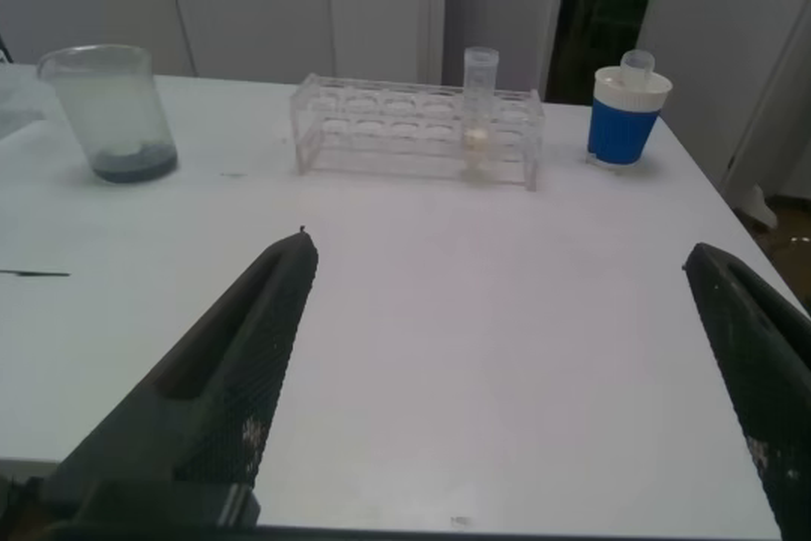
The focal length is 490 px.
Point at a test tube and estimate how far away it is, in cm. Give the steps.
Pixel: (479, 54)
Edge pixels: (475, 160), (481, 47)
Span in the image = sqrt((481 - 475)**2 + (160 - 47)**2) = 113 px
Physical span ~ 10.1 cm
Distance = focal length * physical span / span in the image = 490 * 10.1 / 113 = 43.8 cm
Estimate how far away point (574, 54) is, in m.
2.820
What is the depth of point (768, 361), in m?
0.088
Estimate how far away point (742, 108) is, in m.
1.465
